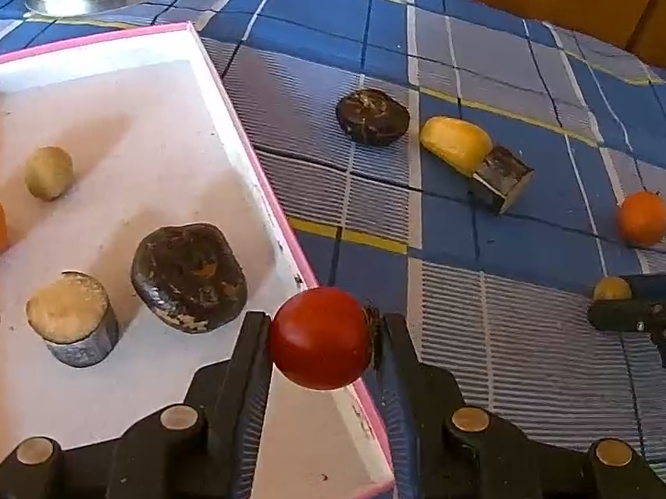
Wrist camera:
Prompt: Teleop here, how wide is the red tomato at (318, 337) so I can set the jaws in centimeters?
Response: Maybe 2.4 centimetres.

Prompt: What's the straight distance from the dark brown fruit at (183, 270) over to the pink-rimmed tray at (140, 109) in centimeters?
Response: Just about 14.5 centimetres.

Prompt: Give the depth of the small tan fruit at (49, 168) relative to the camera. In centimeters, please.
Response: Estimated at 21.2 centimetres.

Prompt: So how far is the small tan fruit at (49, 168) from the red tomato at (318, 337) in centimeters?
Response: Best guess: 17.7 centimetres.

